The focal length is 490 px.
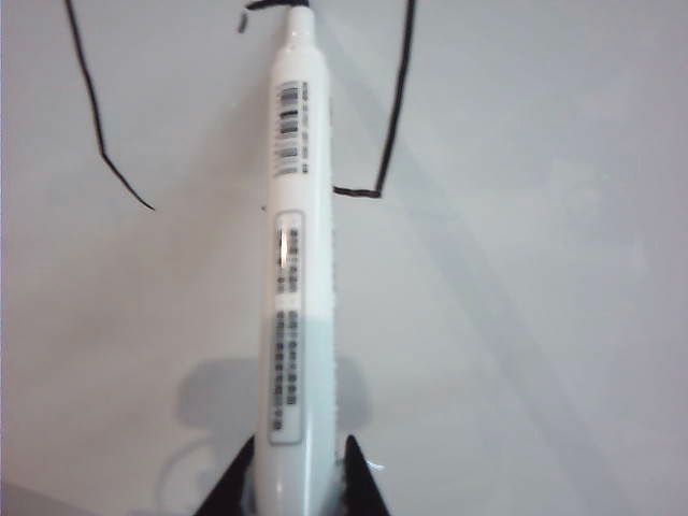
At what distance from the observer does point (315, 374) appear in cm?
8.9

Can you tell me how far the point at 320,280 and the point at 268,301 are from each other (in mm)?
11

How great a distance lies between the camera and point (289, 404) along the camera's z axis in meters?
0.09

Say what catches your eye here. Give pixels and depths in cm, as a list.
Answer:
- marker pen [296,270]: 9.5 cm

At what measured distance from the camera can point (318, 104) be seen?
0.11 metres

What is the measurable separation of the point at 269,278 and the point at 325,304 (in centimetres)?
1.2

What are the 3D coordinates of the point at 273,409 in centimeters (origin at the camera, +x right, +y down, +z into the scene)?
(-1.3, 2.7, 8.6)

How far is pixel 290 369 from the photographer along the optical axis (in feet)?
0.29

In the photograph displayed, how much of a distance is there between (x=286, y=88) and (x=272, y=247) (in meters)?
0.04

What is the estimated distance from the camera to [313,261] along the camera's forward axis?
3.81 inches

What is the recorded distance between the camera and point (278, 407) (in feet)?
0.28

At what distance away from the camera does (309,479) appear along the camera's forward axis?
81 mm

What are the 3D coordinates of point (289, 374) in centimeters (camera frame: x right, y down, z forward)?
(-1.1, 2.1, 8.8)

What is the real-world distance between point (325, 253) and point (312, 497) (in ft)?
0.15

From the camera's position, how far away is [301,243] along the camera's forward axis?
0.10m
